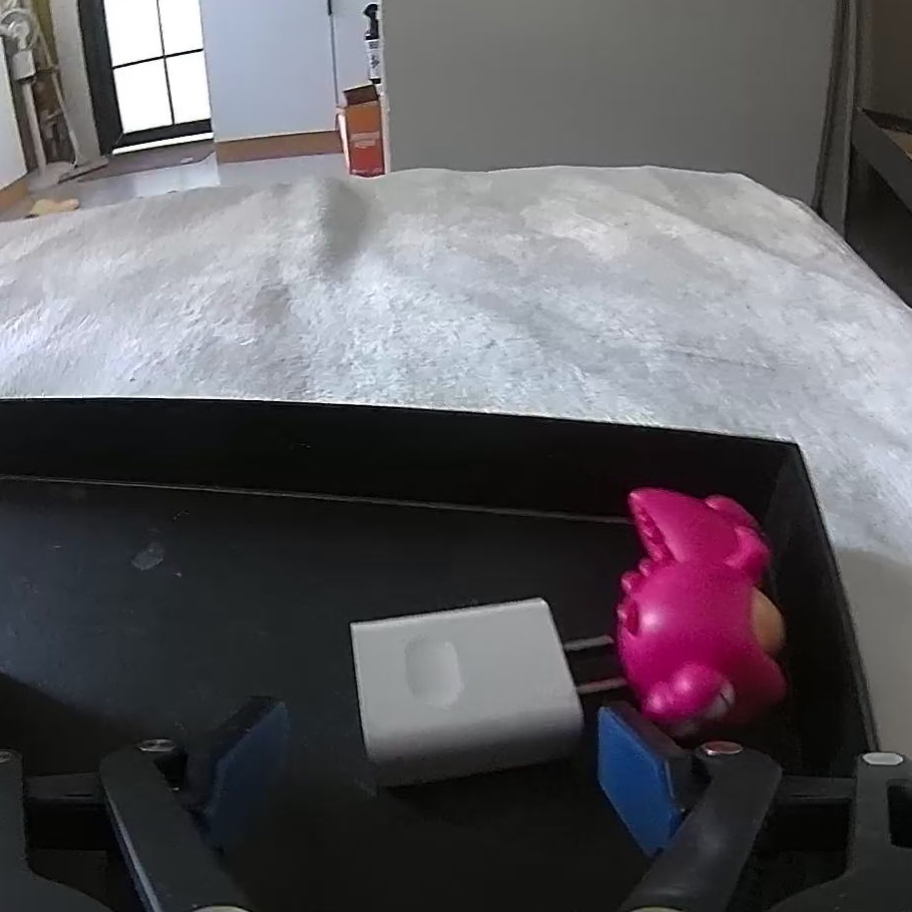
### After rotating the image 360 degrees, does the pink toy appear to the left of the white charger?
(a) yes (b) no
b

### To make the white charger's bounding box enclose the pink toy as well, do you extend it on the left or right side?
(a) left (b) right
b

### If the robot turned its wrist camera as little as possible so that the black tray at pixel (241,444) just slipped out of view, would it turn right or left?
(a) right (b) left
a

